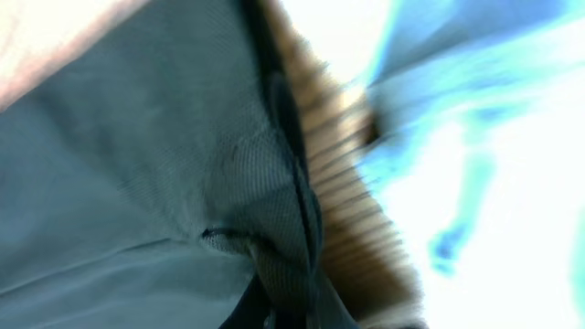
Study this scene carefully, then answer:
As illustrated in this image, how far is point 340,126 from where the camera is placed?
0.351 feet

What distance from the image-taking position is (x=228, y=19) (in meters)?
0.098

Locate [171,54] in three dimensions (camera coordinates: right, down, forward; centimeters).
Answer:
(-4.4, -4.0, 10.8)

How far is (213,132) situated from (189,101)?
0.050 ft

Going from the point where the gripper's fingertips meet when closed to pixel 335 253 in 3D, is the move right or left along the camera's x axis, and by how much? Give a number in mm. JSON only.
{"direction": "right", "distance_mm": 21}

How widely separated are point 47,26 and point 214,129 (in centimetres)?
7.5

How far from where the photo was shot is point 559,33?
0.224 ft

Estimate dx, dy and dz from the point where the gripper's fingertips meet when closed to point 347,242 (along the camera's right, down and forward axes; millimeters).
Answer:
(26, 1, 37)

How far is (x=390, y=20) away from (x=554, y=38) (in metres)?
0.039

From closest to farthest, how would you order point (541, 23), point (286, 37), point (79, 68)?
point (541, 23) → point (286, 37) → point (79, 68)

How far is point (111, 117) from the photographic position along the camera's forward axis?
13.0cm

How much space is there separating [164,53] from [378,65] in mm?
76

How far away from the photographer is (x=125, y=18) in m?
0.105

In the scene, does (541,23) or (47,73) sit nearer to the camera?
(541,23)

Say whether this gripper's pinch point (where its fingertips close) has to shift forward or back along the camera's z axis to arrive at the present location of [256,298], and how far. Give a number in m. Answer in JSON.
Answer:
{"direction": "back", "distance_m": 0.031}

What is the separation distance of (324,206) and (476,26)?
8.0 cm

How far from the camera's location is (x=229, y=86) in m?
0.109

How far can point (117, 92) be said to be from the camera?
123 millimetres

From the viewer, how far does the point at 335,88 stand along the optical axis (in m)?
0.101

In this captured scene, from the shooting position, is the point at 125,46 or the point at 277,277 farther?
the point at 125,46

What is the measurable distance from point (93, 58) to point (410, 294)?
0.171 metres

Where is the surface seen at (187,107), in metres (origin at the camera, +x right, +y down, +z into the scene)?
(-0.041, -0.022, 0.119)

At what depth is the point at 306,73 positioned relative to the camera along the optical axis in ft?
0.330

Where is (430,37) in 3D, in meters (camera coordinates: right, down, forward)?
(0.040, -0.035, 0.083)

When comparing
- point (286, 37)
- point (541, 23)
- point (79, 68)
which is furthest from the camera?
point (79, 68)

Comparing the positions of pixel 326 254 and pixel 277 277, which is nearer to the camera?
pixel 277 277

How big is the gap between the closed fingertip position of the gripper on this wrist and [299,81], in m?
0.064
